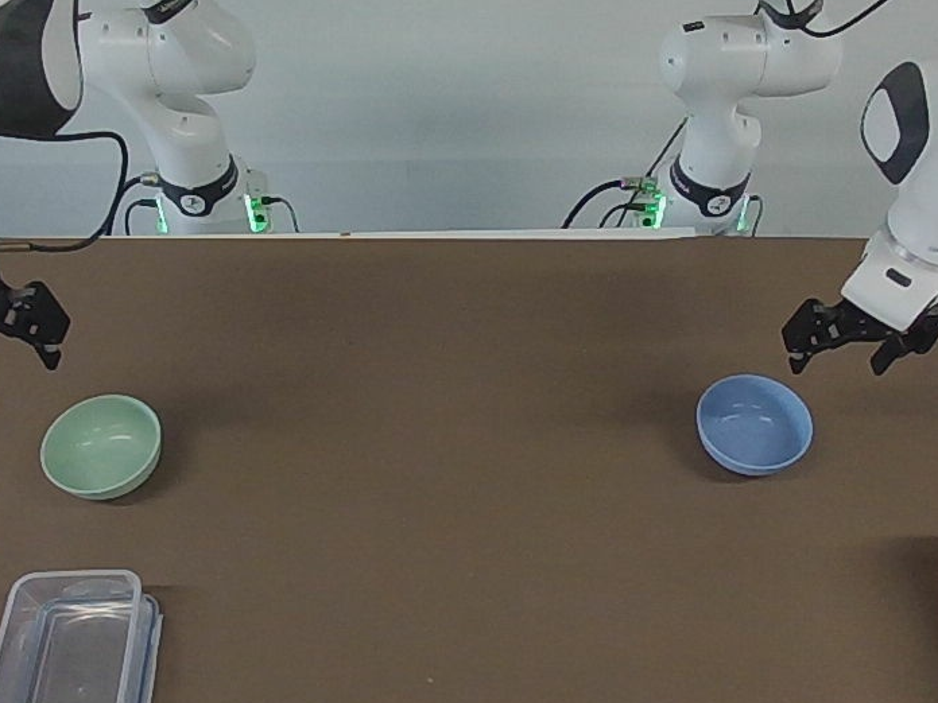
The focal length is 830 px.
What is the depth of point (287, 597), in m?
0.918
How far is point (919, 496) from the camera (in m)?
1.006
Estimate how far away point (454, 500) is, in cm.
99.1
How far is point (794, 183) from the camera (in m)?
1.995
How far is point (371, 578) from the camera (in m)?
0.930
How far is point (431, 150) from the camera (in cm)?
187.4
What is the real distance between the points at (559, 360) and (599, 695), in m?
0.441
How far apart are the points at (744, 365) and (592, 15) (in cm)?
88.6
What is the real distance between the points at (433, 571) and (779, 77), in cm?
81.6
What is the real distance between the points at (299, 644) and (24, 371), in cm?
53.8
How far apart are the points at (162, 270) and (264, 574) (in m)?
0.517
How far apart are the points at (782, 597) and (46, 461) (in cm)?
85.6
